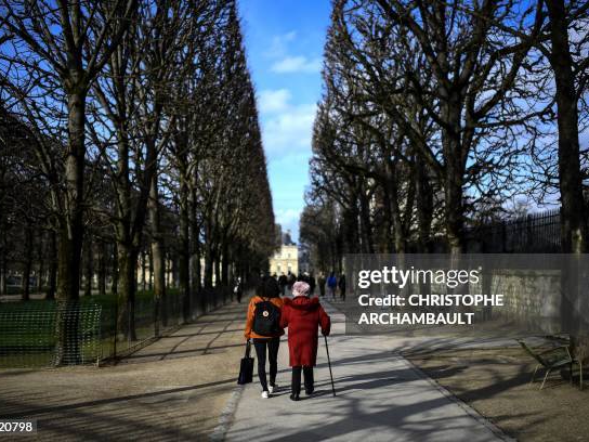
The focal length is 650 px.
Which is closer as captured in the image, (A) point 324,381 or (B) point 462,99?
(A) point 324,381

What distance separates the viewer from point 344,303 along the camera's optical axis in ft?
121

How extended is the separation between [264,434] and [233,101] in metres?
22.6

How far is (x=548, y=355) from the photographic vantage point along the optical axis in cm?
1211

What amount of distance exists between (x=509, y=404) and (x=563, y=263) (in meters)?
4.22

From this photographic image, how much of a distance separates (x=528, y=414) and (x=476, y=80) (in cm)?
1011

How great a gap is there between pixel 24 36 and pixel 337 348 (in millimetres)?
9328

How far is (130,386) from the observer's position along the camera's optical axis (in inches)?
406

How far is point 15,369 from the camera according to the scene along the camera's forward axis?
1246 centimetres

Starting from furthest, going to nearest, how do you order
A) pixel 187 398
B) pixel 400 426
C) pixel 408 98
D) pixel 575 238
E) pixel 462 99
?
pixel 408 98, pixel 462 99, pixel 575 238, pixel 187 398, pixel 400 426

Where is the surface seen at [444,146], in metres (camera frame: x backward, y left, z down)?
(-17.51, -4.04, -2.00)

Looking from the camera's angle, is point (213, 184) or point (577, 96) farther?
point (213, 184)

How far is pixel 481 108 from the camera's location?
16863 mm

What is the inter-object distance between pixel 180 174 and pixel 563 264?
63.3 feet

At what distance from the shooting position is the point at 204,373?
462 inches

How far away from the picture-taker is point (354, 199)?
124ft

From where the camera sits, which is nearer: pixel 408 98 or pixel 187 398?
pixel 187 398

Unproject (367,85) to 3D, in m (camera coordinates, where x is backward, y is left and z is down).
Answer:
(-18.72, -2.11, -3.92)

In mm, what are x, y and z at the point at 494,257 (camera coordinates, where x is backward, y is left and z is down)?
(-21199, -6510, 1183)

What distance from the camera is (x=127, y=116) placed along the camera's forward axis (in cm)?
1757

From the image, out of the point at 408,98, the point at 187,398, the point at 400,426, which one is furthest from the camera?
the point at 408,98

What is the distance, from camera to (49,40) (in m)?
14.5

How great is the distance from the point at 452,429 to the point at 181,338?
497 inches
